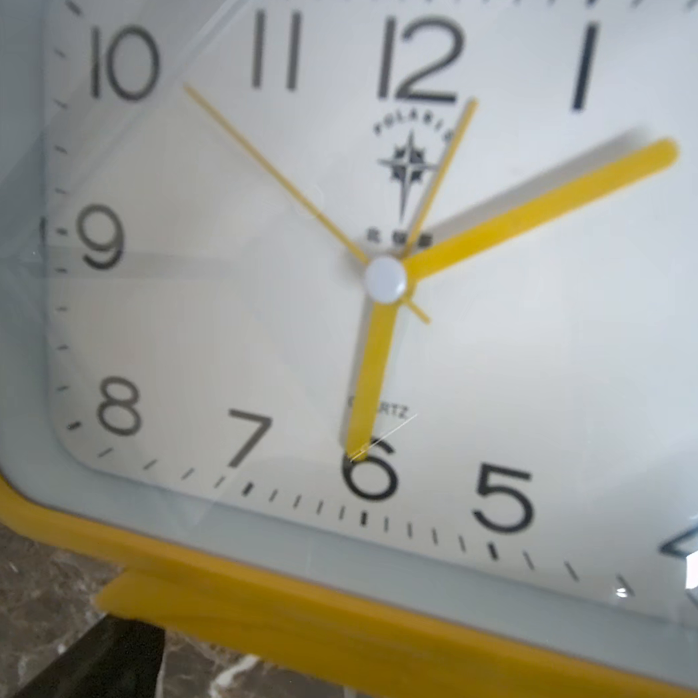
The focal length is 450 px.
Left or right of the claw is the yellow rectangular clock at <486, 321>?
right
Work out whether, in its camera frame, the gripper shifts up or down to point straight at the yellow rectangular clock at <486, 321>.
up
